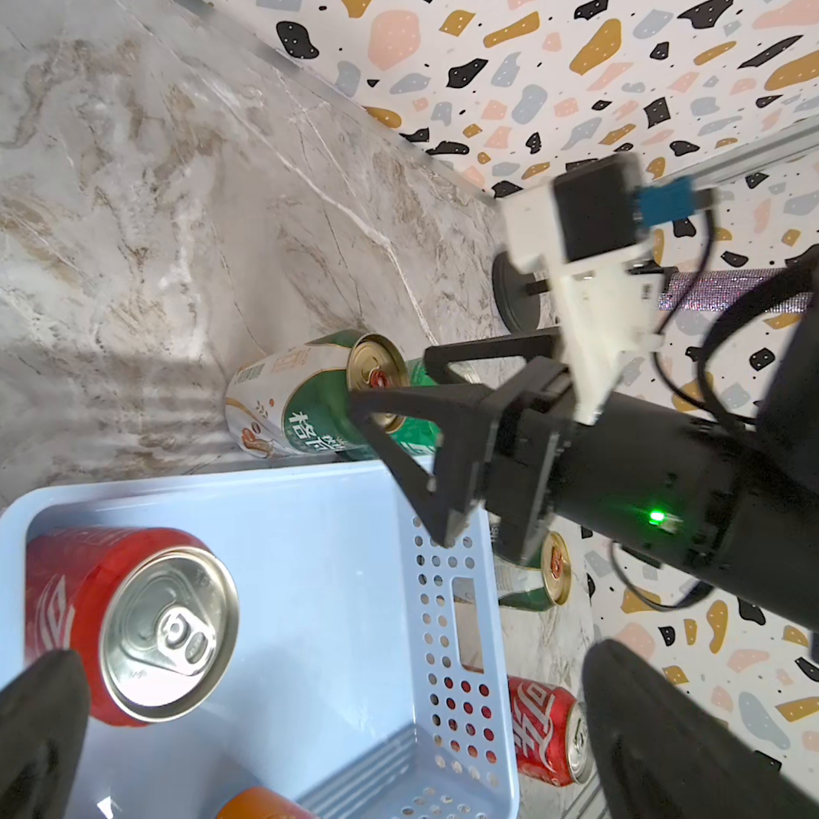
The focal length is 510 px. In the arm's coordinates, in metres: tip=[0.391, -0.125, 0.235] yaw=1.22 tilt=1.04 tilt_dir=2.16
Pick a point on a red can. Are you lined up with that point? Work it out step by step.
Red can: pixel (130, 594)
Going straight down, the gripper lands at: (98, 617)
Error right in the image ≈ 0.011 m
Error up in the image ≈ 0.006 m
Image right, in the arm's axes = (cos(yaw), sin(yaw)) = (cos(1.22), sin(1.22)) = (0.344, 0.939)
Image up, in the arm's axes = (-sin(yaw), cos(yaw)) = (-0.939, 0.344)
Move = error right × image right + error up × image up = 0.011 × (0.344, 0.939) + 0.006 × (-0.939, 0.344) = (-0.002, 0.012) m
New position = tip + move = (0.391, -0.125) + (-0.002, 0.012) = (0.389, -0.113) m
Distance to move = √((-0.002)² + 0.012²) = 0.012 m
Lined up (within 0.02 m)? 0.012 < 0.02, so yes
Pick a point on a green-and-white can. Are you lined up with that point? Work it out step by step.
Green-and-white can: pixel (288, 393)
Going straight down, the gripper lands at: (98, 617)
Error right in the image ≈ 0.108 m
Error up in the image ≈ 0.099 m
Image right, in the arm's axes = (cos(yaw), sin(yaw)) = (cos(1.22), sin(1.22)) = (0.344, 0.939)
Image up, in the arm's axes = (-sin(yaw), cos(yaw)) = (-0.939, 0.344)
Move = error right × image right + error up × image up = 0.108 × (0.344, 0.939) + 0.099 × (-0.939, 0.344) = (-0.056, 0.135) m
New position = tip + move = (0.391, -0.125) + (-0.056, 0.135) = (0.335, 0.010) m
Distance to move = √((-0.056)² + 0.135²) = 0.146 m
Lined up (within 0.02 m)? 0.146 ≥ 0.02, so no
